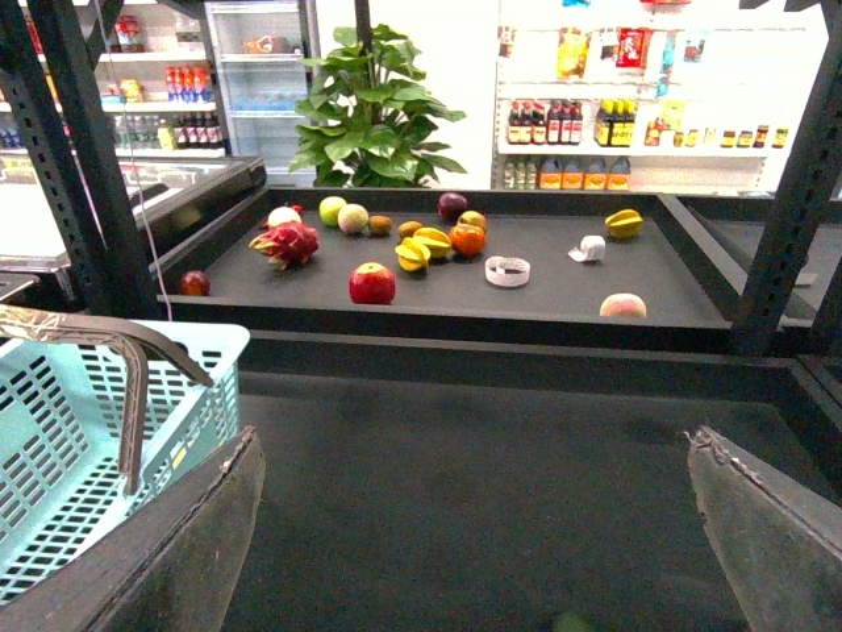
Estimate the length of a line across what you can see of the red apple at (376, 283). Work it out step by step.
Actual size: about 9.2 cm
Opposite edges: (349, 283), (395, 283)
Size in the image = 395 - 349 = 46 px
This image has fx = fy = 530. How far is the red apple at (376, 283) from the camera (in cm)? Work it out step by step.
Distance = focal length * actual size / size in the image = 530 * 9.2 / 46 = 106.0 cm
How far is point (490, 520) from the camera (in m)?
0.63
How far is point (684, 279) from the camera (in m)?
1.15
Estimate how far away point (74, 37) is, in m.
0.73
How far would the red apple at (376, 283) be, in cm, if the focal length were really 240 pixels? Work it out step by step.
Distance = focal length * actual size / size in the image = 240 * 9.2 / 46 = 48.0 cm
